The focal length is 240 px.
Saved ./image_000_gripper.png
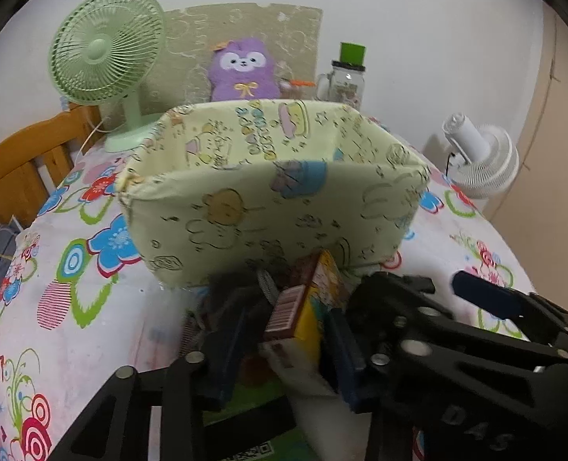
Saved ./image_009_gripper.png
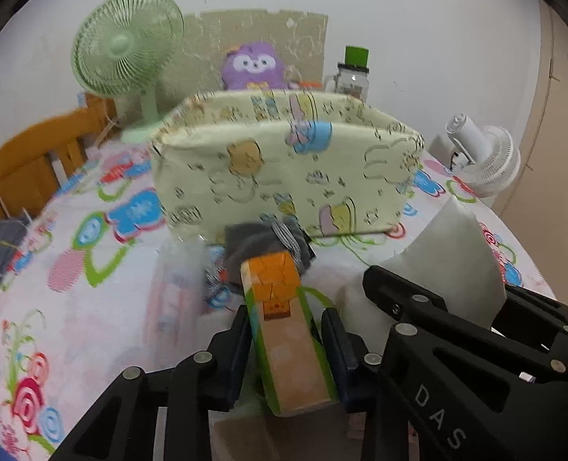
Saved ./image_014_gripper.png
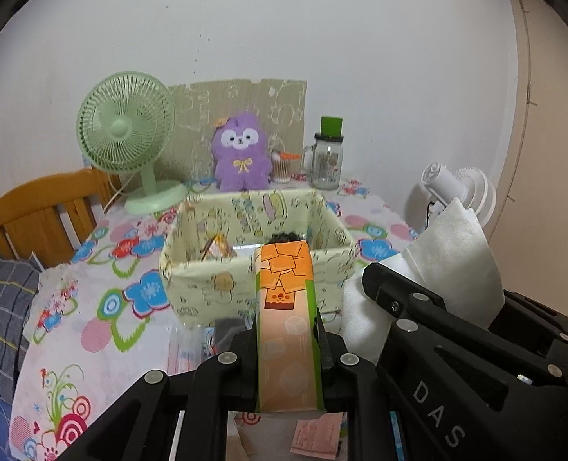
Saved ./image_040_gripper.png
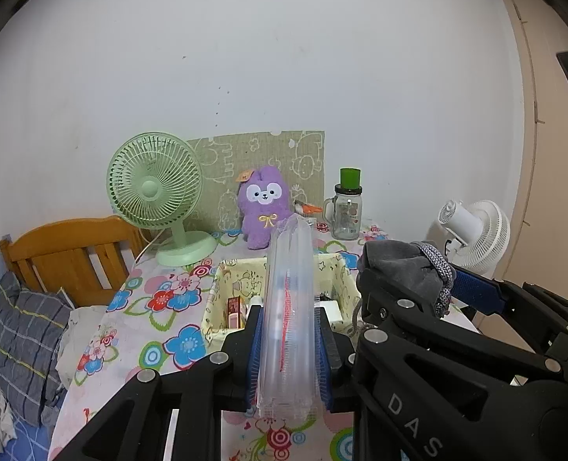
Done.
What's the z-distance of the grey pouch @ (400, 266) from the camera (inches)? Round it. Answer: 4 inches
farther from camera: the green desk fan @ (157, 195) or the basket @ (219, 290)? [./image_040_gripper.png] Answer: the green desk fan
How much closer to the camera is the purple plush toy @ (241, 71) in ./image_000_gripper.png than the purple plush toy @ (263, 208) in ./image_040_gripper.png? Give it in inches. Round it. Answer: 8 inches
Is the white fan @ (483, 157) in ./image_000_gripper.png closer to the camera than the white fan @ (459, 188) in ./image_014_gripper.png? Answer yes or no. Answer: yes
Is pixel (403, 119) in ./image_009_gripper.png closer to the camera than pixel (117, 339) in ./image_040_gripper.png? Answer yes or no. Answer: no
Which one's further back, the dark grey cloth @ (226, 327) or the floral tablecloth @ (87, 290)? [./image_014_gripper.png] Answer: the floral tablecloth
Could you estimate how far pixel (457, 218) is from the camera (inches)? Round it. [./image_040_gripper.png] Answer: 25 inches
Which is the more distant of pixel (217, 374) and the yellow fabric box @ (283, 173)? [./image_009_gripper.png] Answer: the yellow fabric box @ (283, 173)
